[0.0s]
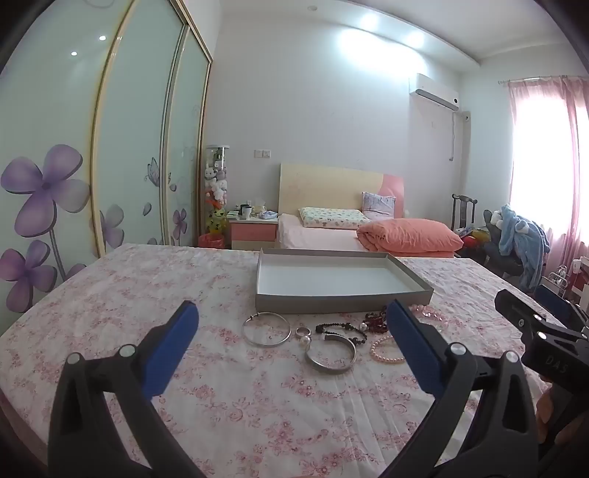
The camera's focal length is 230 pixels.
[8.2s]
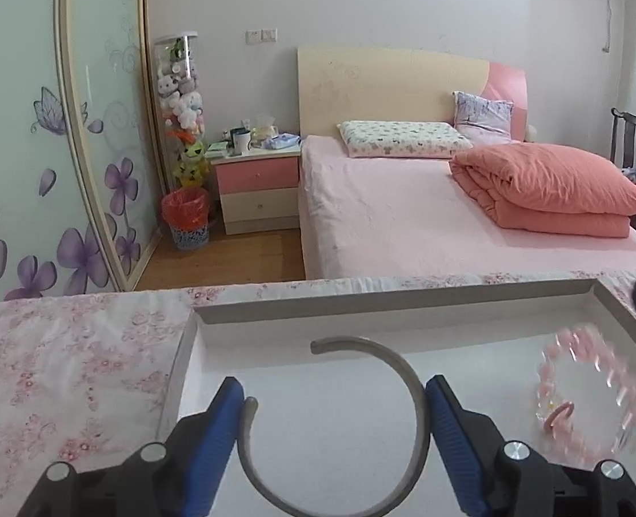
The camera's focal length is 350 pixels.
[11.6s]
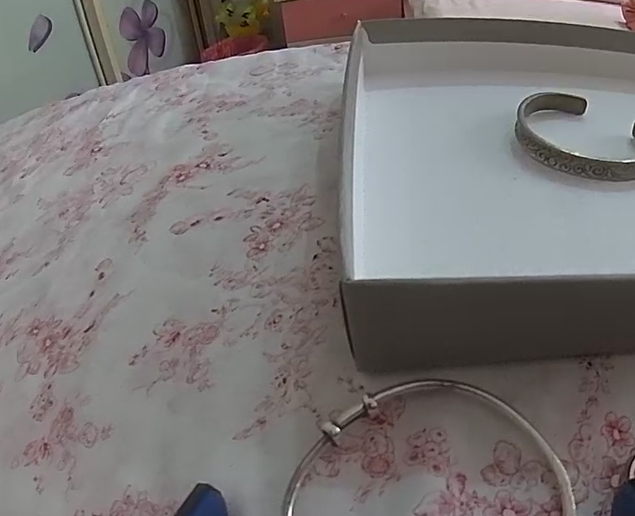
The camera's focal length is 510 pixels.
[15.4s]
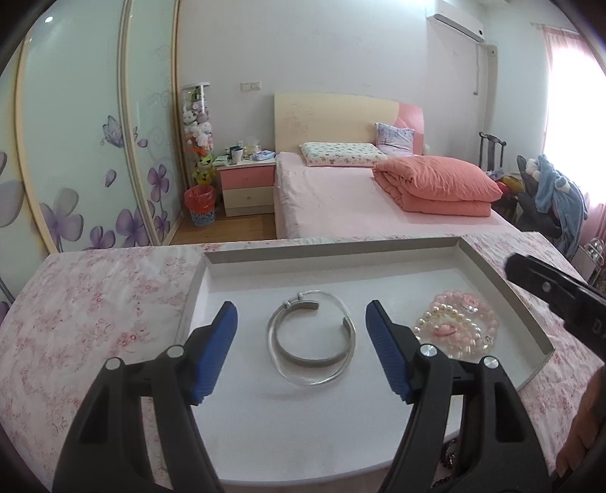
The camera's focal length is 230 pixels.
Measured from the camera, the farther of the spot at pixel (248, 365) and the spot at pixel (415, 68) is the spot at pixel (415, 68).
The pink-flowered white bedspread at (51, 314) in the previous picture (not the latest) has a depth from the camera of 7.1 inches.
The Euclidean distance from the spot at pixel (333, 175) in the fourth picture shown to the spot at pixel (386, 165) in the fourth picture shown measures 14.5 inches.
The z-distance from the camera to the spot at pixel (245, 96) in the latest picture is 66.1 inches.
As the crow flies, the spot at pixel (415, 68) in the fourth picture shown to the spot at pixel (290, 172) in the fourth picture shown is 70.6 inches.
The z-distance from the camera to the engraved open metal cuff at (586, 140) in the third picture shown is 8.1 inches.
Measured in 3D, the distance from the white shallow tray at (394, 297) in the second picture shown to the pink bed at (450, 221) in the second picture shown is 37.1 inches.
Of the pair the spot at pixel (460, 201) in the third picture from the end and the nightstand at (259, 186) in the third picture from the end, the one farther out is the nightstand at (259, 186) in the third picture from the end.
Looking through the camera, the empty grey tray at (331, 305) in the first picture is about 13.4 inches away.
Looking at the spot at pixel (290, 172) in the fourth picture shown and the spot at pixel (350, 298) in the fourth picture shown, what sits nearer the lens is the spot at pixel (350, 298) in the fourth picture shown.
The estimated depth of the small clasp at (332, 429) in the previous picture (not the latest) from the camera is 4.7 inches.
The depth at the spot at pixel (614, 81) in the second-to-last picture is 9.8 inches.
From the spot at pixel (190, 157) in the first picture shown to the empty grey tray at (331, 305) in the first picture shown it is 83.1 inches.
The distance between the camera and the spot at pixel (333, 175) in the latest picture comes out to 58.8 inches.
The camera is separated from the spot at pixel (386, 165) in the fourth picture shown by 50.2 inches.
